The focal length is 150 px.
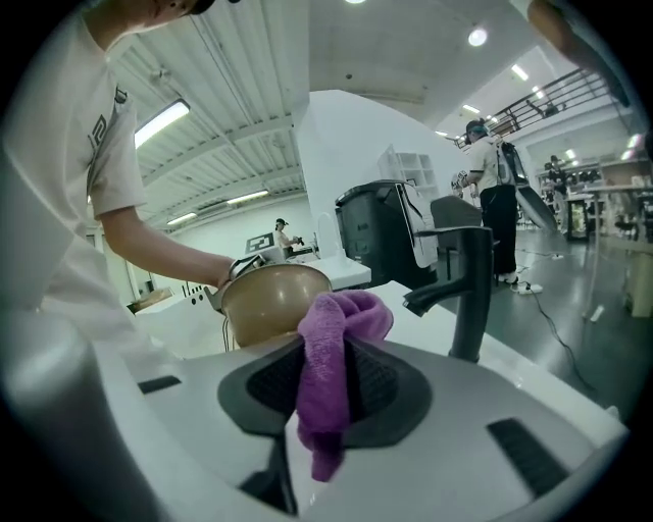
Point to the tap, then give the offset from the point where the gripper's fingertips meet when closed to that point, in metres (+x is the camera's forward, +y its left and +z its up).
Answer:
(464,286), offset (0.025, -0.156, 0.022)

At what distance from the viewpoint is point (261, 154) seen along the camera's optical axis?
241.9 centimetres

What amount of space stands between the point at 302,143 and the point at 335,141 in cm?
84.9

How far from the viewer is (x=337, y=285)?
0.630 meters

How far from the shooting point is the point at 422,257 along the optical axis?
1164 mm

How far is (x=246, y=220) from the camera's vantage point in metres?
3.890

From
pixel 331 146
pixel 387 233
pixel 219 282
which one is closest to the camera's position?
pixel 219 282

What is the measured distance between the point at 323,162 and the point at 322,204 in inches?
18.17

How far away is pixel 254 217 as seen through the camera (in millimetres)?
3929

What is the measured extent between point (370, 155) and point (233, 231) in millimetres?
3805

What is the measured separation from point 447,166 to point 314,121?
260.4cm

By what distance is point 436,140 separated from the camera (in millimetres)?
2199

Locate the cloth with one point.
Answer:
(332, 358)

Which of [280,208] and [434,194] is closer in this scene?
[434,194]

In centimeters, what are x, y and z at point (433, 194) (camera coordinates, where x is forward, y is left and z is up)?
(214.5, -177.2, 107.0)

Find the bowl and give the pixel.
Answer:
[270,301]

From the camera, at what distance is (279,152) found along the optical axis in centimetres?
251.7

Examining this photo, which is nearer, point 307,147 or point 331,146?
point 307,147

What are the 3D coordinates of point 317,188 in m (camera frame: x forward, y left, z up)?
(1.473, 0.086, 0.713)

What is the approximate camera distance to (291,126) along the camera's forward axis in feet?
5.561
